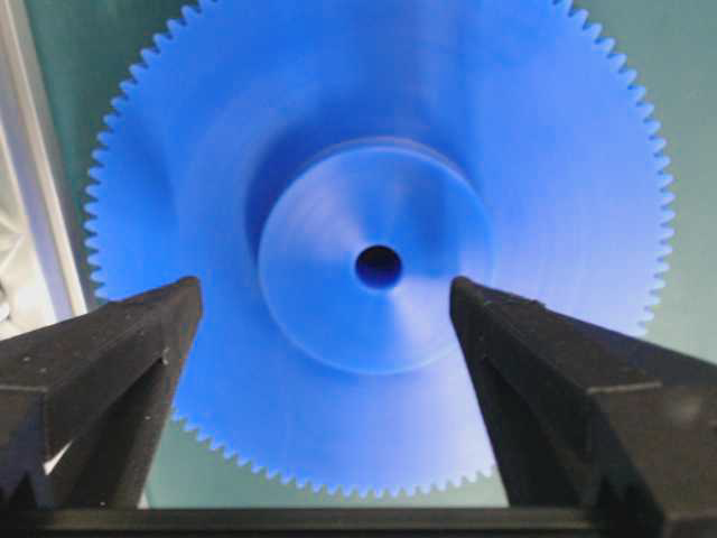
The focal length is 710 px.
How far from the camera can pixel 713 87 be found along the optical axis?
19.0 cm

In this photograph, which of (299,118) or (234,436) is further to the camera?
(234,436)

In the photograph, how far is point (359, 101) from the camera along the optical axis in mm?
179

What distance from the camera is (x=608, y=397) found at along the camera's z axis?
9.3 centimetres

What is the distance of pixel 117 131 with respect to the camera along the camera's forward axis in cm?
18.2

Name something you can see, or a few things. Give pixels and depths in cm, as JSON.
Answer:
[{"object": "raised hub", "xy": [376, 257], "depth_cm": 19.1}]

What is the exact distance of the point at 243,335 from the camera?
20.0 cm

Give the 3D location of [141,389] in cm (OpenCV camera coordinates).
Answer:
(-4.0, 2.4, 13.9)

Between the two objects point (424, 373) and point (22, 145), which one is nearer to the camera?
point (22, 145)

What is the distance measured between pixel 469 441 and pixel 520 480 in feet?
0.29

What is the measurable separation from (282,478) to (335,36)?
130mm

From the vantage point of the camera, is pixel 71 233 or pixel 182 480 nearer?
pixel 71 233

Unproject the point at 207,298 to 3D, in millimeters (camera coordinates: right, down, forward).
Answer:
(-38, 9, 197)

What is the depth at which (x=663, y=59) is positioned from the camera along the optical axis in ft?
0.62

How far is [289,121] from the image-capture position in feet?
0.59

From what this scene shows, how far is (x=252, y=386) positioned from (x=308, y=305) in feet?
0.12

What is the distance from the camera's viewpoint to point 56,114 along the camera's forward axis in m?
0.19

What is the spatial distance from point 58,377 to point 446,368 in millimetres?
125
